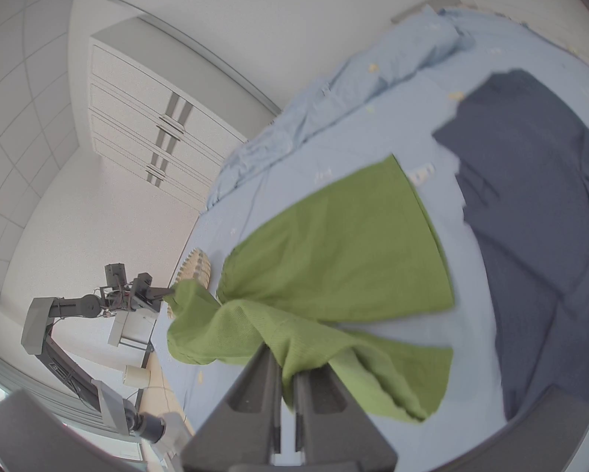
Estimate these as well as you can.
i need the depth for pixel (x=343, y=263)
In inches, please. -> 11.4 inches
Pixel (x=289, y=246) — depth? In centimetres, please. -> 39.5 centimetres
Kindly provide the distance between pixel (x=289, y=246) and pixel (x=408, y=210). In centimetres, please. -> 23.4 centimetres
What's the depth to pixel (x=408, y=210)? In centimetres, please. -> 24.4 centimetres
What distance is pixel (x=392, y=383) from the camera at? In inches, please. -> 5.6 inches
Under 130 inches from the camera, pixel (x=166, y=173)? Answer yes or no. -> yes
